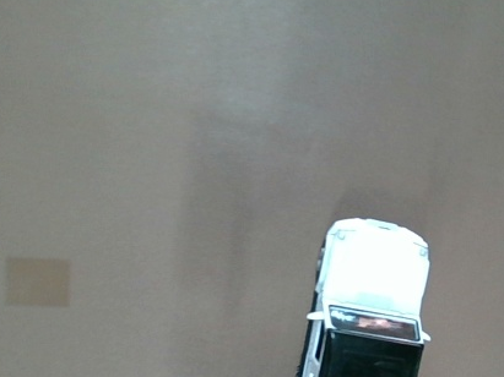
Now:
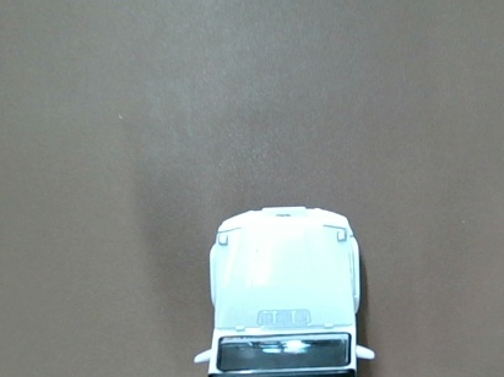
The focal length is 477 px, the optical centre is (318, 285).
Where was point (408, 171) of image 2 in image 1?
[465, 223]
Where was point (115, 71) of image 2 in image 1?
[277, 88]
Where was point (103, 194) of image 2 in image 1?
[242, 176]
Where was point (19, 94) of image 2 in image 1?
[198, 83]
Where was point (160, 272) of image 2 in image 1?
[269, 246]
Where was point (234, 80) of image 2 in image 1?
[362, 121]
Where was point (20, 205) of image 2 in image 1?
[175, 166]
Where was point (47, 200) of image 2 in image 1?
[197, 168]
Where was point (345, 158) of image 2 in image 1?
[425, 201]
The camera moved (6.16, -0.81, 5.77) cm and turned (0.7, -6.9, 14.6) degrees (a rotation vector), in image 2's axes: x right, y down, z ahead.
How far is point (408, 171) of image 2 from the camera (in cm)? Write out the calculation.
In image 1: (465, 223)
Lens distortion: small
With the camera's turn undone = (465, 223) rotated by (-0.7, 6.9, -14.6) degrees = (509, 182)
Parallax in x = 509 − 408 = 101 px
Pixels from centre = 509 − 318 = 191 px
Depth = (focal length × move right − pixels from centre × move ahead) / parallax = (477 × 6.16 − 191 × 5.77) / 101 = (2938.32 − 1102.07) / 101 = 1836.25 / 101 = 18.2 cm
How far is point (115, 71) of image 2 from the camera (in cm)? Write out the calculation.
In image 1: (277, 88)
Lens distortion: small
With the camera's turn undone = (277, 88) rotated by (-0.7, 6.9, -14.6) degrees = (287, 106)
Parallax in x = 287 − 115 = 172 px
Pixels from centre = 287 − 318 = -31 px
Depth = (focal length × move right − pixels from centre × move ahead) / parallax = (477 × 6.16 − (-31) × 5.77) / 172 = (2938.32 − (-178.87)) / 172 = 3117.19 / 172 = 18.1 cm
